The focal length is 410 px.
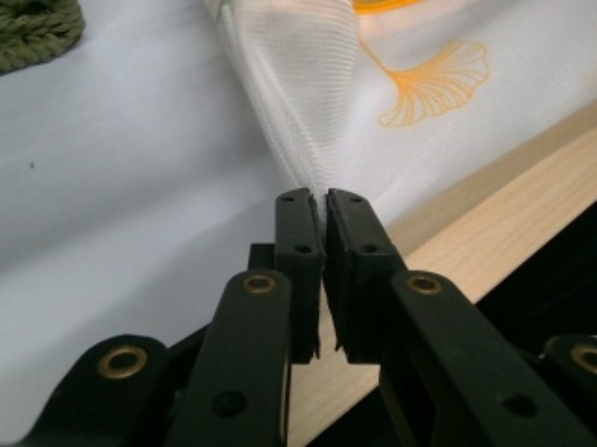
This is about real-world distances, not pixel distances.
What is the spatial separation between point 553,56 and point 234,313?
188mm

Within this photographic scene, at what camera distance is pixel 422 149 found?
0.142m

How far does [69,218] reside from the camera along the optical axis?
4.29 inches

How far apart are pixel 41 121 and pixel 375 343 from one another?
0.361ft

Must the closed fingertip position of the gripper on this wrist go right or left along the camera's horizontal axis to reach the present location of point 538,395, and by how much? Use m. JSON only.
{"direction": "right", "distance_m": 0.022}

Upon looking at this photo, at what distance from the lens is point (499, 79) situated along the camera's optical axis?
165 mm

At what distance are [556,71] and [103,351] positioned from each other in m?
0.203

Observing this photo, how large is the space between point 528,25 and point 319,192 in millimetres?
138

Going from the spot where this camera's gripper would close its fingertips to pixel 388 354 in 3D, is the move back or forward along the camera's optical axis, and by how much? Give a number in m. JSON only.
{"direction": "back", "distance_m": 0.037}

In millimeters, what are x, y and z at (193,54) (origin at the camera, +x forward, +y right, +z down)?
(137, -36, -58)

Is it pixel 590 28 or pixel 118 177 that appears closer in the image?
pixel 118 177

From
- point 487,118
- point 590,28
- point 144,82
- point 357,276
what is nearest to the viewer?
point 357,276

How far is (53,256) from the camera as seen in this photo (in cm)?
10.5

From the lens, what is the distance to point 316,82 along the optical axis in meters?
0.134

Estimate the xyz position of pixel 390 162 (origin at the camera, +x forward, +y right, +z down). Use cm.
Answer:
(13.6, 3.1, -2.0)

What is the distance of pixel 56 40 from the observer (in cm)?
11.8

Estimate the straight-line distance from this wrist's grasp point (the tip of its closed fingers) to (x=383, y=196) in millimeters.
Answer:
31

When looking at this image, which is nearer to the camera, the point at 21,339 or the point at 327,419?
the point at 21,339

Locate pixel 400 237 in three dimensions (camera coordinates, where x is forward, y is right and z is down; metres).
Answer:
(0.158, 0.039, 0.005)

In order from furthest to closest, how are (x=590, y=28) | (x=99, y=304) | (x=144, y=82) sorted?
1. (x=590, y=28)
2. (x=144, y=82)
3. (x=99, y=304)

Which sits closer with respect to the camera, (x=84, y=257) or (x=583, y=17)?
(x=84, y=257)

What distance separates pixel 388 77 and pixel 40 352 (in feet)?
0.469

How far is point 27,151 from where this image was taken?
0.366 ft

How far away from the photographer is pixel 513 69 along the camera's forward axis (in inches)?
6.67

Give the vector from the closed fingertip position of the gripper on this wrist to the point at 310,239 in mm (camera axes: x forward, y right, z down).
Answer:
(-26, -5, -4)

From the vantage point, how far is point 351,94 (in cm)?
14.2
